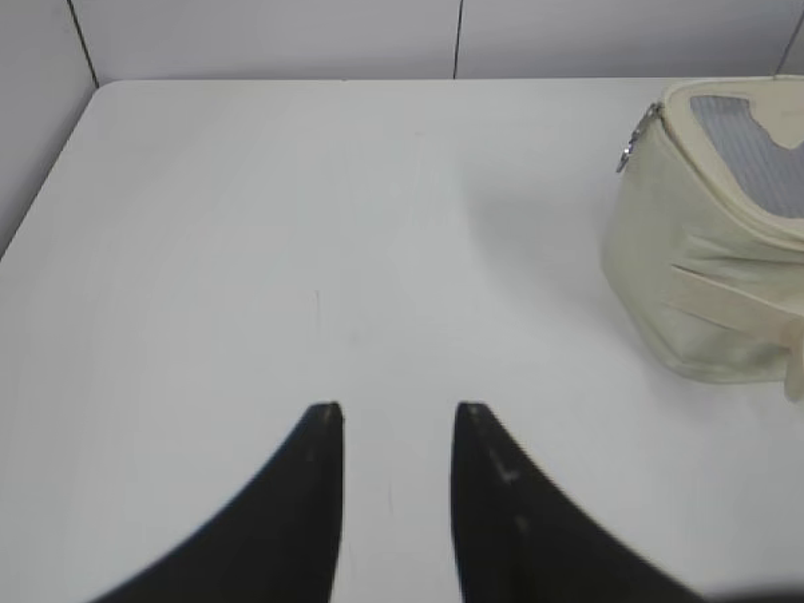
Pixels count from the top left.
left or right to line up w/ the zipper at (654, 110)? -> right
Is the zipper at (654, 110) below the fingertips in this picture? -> no
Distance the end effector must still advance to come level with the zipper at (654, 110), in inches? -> 12.4
